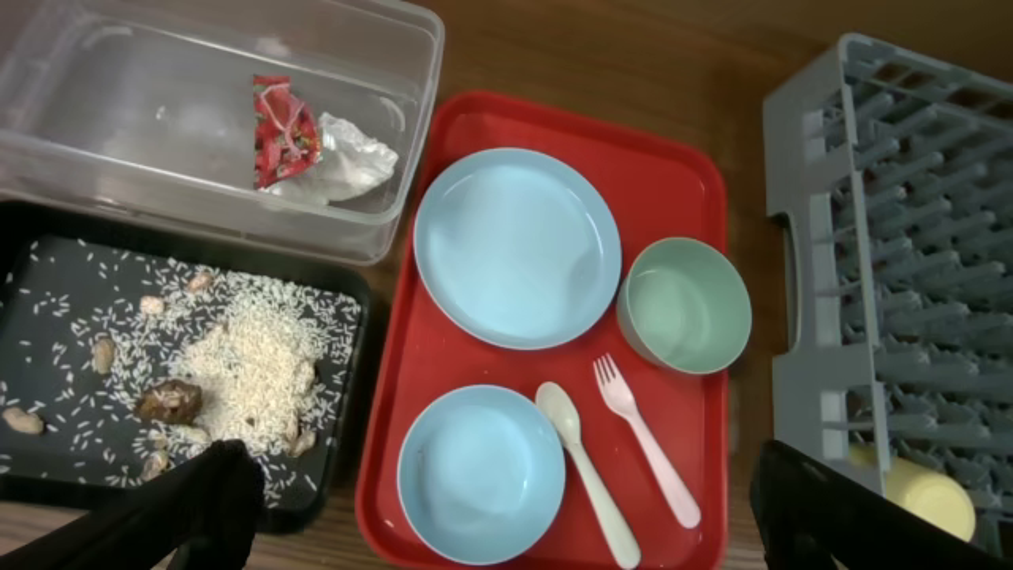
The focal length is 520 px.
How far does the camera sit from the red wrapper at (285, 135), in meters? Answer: 0.402 meters
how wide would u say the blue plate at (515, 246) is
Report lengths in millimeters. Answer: 183 millimeters
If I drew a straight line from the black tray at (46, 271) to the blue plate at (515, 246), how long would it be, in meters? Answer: 0.356 meters
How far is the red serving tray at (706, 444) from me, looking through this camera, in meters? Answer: 0.447 meters
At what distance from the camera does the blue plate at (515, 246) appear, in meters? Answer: 0.461 meters
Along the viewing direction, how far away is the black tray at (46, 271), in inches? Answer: 14.6 inches
